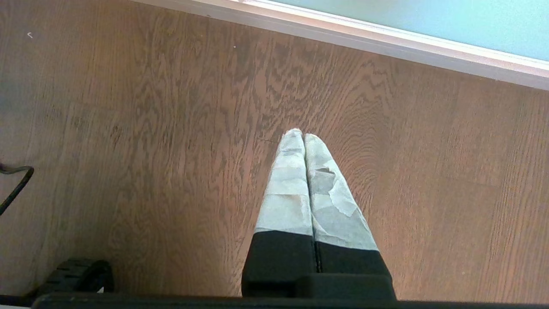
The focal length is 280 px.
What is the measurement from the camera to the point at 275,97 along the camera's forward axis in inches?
21.29

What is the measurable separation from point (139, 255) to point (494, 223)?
72.3 centimetres

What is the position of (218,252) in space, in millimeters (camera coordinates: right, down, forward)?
(-112, 194, 555)

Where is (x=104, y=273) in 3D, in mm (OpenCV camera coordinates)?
(-325, 224, 527)

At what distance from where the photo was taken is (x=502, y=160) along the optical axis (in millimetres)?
549

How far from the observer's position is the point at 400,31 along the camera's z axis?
0.454 metres

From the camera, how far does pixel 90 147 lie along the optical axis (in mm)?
543

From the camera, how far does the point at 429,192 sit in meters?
0.551

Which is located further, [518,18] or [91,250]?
[91,250]

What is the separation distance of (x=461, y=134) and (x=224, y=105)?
1.549 ft

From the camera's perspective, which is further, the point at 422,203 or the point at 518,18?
the point at 422,203

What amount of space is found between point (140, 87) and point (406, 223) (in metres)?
0.591

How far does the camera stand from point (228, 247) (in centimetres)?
55.5

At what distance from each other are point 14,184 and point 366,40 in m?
0.734

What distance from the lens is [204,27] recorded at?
534mm

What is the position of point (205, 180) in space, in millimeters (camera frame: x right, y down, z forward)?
(-138, 47, 548)

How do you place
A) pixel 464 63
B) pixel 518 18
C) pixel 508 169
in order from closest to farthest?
pixel 518 18 → pixel 464 63 → pixel 508 169

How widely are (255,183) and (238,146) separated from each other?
0.080m

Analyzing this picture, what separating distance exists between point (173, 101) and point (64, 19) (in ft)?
0.856

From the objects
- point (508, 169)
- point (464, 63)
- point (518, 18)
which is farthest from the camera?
point (508, 169)

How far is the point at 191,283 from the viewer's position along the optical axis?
55.9cm

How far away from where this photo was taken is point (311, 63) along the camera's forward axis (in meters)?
0.538

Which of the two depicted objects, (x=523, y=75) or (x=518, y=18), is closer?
(x=518, y=18)
